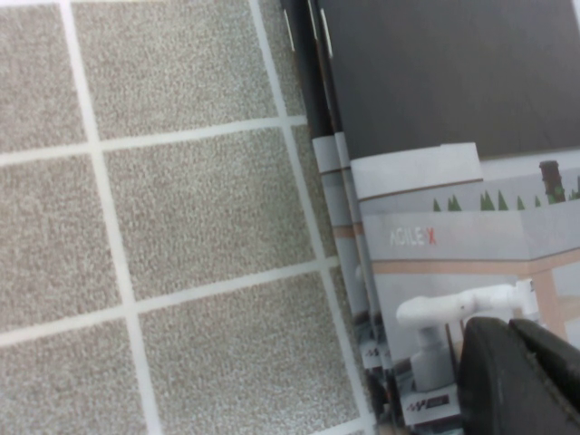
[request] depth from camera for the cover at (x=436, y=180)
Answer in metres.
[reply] 0.112 m
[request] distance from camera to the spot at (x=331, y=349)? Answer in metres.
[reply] 0.103 m
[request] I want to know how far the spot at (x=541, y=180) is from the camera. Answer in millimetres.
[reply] 123 mm
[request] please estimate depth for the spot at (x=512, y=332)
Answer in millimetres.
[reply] 103 mm
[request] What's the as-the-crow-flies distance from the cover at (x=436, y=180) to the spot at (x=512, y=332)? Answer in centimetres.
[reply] 3.3 cm
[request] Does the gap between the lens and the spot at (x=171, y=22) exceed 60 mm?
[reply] yes
